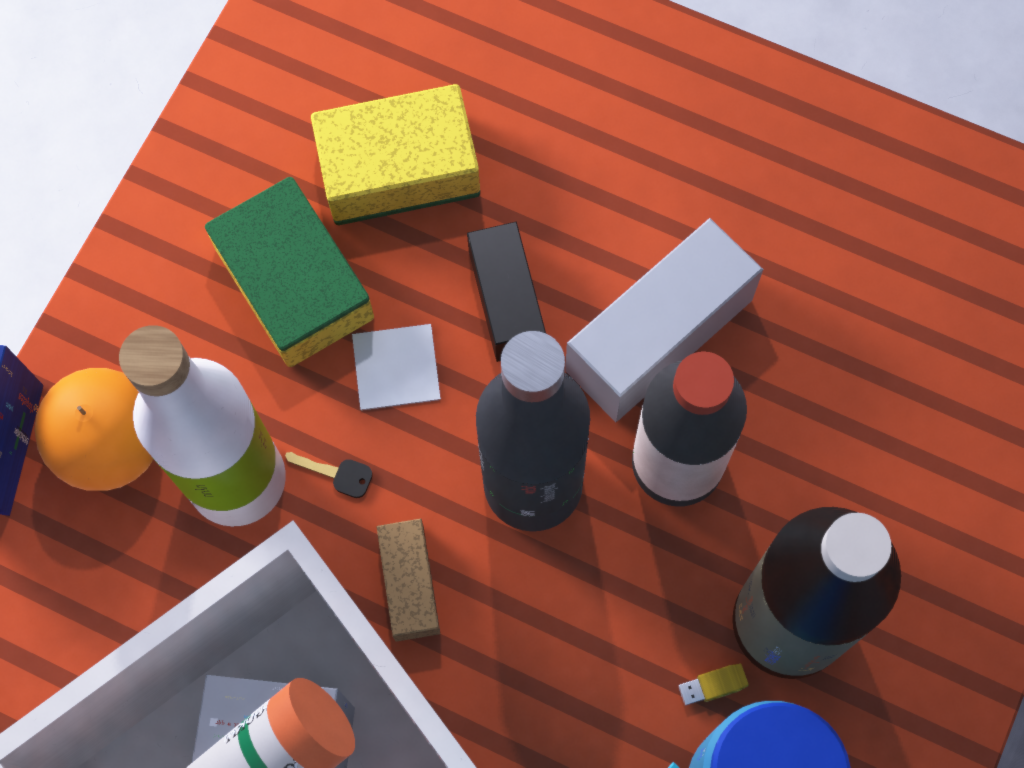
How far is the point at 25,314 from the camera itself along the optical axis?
175.6cm

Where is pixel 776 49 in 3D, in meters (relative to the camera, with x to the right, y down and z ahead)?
(0.174, -0.220, 1.072)

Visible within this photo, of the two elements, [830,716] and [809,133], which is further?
[809,133]

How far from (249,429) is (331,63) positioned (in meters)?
0.314

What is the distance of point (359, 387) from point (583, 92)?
0.246 m

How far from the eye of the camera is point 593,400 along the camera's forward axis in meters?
1.001

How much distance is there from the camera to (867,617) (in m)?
0.797

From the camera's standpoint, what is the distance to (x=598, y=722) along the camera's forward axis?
0.941 metres

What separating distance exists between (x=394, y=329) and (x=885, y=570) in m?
0.362

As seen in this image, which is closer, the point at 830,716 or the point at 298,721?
the point at 298,721

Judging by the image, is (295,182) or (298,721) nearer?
(298,721)

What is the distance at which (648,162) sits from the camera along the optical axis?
1.049m

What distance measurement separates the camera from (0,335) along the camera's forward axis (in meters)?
1.749

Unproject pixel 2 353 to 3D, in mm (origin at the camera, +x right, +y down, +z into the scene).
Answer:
(-292, -17, 934)

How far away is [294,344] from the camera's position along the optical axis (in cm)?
97.8

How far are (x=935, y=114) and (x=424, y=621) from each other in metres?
0.465

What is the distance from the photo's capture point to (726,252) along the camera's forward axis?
3.183 feet
